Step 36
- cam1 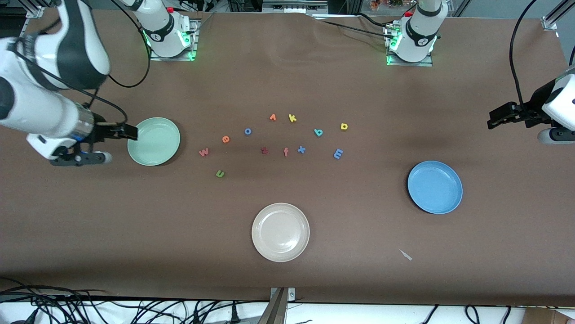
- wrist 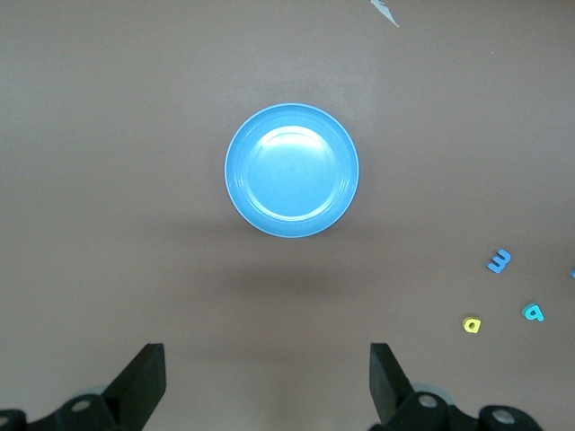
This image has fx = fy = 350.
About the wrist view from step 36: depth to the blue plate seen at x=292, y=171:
52.9 cm.
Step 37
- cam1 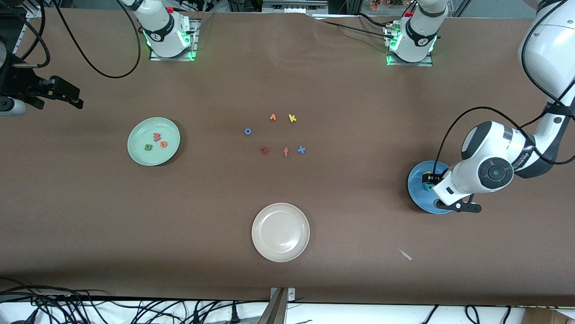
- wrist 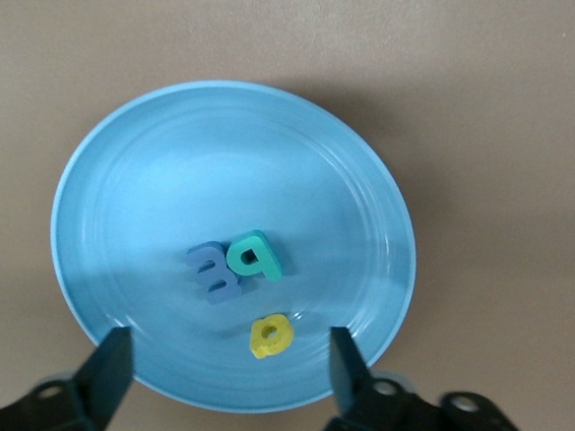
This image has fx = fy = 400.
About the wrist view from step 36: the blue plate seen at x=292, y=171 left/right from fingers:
Right by 1.3 cm.
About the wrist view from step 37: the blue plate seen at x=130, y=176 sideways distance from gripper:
Left by 5.9 cm.
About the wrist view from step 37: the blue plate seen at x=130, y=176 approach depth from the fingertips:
6.0 cm.
